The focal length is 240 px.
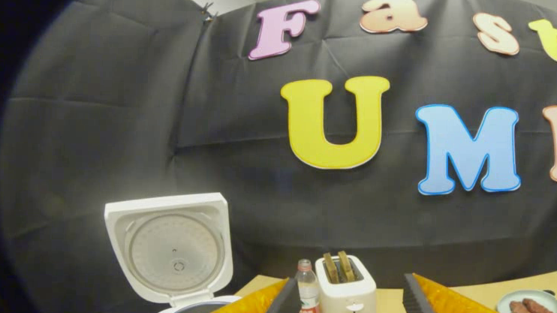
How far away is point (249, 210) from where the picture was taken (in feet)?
2.872

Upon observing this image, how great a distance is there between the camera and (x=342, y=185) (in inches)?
29.37

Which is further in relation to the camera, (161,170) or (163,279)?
(161,170)

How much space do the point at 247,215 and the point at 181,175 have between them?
0.379 meters

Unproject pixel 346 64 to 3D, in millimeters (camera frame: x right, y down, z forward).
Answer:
(214, -372, 759)

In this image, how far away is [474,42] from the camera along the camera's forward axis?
0.564 meters

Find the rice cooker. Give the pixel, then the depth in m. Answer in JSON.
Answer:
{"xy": [172, 257], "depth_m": 0.438}

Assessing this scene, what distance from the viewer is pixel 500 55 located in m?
0.519

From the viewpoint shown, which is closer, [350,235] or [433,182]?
[433,182]

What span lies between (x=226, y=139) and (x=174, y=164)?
294 mm

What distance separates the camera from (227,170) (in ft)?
3.007

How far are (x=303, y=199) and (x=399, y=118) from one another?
1.443 ft

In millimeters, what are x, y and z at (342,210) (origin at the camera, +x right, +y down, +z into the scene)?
(205, 201, 743)

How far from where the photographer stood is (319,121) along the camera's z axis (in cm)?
78.0

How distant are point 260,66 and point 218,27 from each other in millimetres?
453

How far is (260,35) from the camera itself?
0.926m

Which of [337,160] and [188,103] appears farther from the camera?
[188,103]

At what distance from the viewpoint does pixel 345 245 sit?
0.734m
